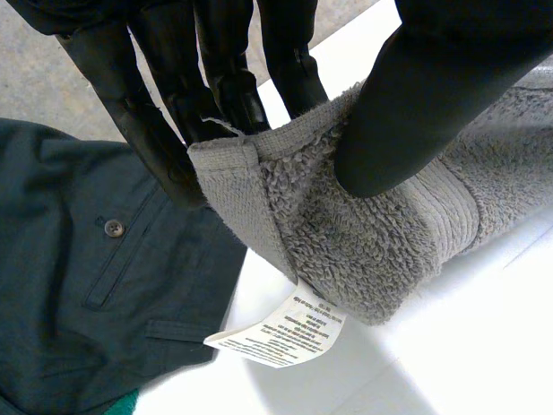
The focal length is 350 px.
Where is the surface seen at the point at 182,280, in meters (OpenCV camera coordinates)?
(-0.081, 0.062, 0.301)

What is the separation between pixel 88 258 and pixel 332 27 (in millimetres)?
615

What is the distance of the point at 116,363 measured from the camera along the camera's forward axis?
0.262 m

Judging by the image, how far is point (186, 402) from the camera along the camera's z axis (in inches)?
9.83

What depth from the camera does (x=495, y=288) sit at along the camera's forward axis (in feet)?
0.654

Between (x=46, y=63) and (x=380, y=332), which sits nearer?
(x=380, y=332)

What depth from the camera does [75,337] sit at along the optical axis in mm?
258

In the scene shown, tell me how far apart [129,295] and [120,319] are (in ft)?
0.063

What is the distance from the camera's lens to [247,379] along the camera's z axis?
0.241 meters

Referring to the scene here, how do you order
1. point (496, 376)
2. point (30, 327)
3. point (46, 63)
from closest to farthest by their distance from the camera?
point (496, 376) < point (30, 327) < point (46, 63)

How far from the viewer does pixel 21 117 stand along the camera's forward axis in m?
0.525

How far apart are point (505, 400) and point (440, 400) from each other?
30mm

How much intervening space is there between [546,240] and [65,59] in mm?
617

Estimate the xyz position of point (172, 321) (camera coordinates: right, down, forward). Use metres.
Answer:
(-0.079, 0.087, 0.267)

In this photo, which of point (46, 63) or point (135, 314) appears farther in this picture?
point (46, 63)

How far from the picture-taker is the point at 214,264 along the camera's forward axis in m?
0.317

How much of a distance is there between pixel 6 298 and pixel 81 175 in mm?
106

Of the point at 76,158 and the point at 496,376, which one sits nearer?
the point at 496,376

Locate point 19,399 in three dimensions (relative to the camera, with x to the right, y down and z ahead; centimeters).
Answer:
(-18.1, 13.5, 24.3)

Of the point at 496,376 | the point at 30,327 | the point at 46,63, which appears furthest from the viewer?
the point at 46,63

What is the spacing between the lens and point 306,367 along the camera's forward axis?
225 mm

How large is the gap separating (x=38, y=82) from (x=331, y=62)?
0.460 meters

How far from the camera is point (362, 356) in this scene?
212mm
